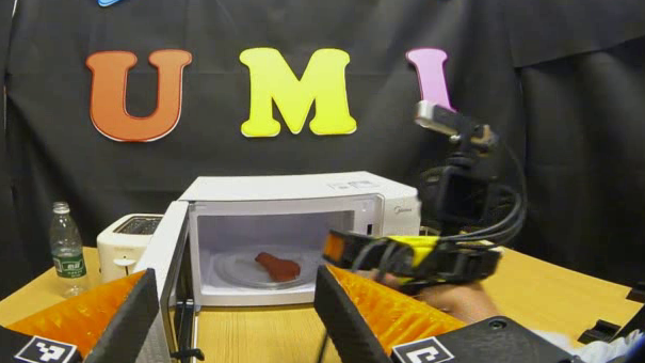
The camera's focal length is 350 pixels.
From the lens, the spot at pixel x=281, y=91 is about 0.93 m away.
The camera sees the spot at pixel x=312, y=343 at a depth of 0.47 m.
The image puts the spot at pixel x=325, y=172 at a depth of 0.99 m.
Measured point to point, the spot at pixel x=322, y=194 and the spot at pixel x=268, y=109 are 0.48 m apart.
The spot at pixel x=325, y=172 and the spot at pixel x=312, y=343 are 0.60 m apart.
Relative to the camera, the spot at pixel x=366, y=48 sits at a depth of 0.99 m.
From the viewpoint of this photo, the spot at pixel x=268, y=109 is 0.92 m away.
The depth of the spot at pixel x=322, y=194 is 0.55 m.
